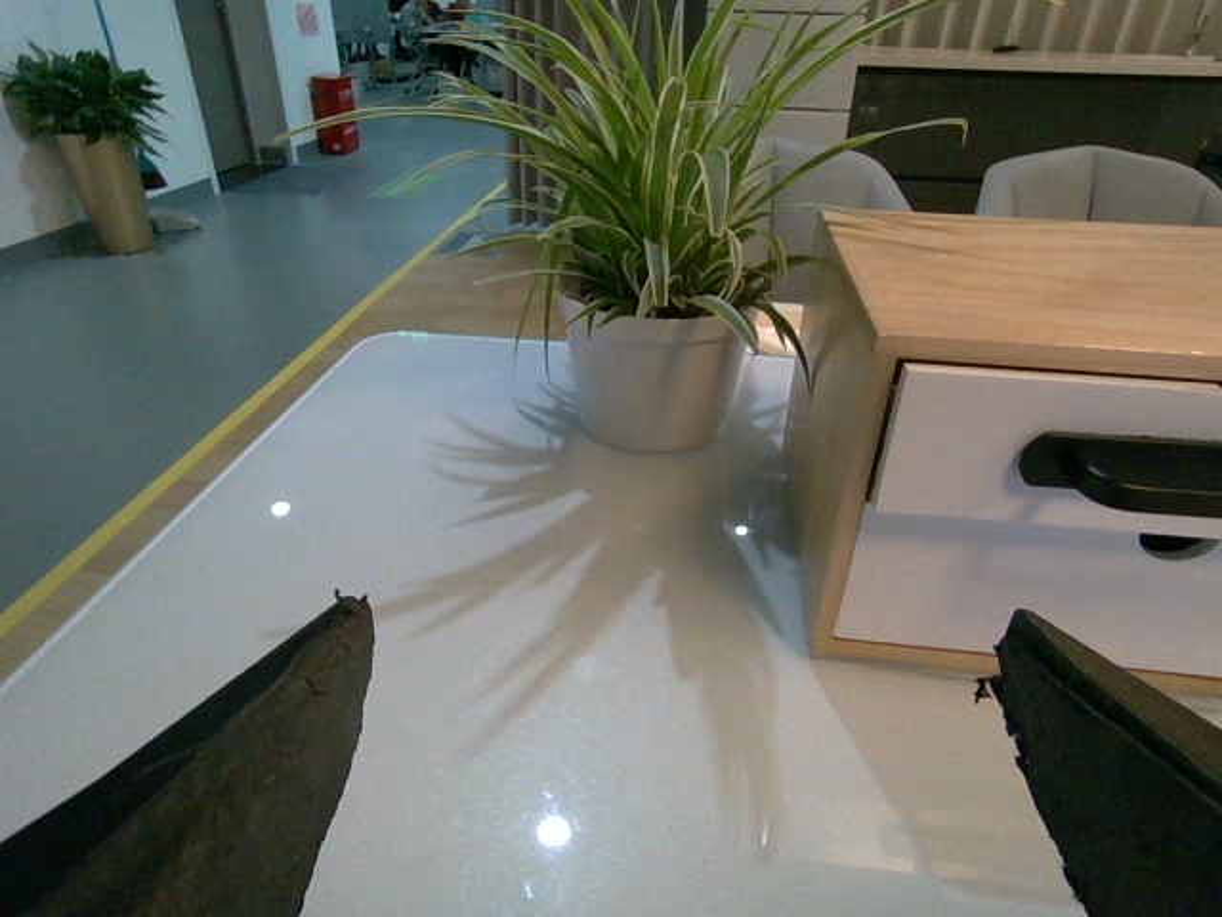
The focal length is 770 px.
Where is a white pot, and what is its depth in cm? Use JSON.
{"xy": [653, 383], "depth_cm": 62.5}
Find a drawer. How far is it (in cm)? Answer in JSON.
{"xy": [955, 451], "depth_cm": 36.0}
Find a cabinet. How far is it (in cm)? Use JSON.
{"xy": [1012, 287], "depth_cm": 41.7}
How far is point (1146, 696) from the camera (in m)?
0.081
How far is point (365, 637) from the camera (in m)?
0.098
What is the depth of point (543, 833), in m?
0.366
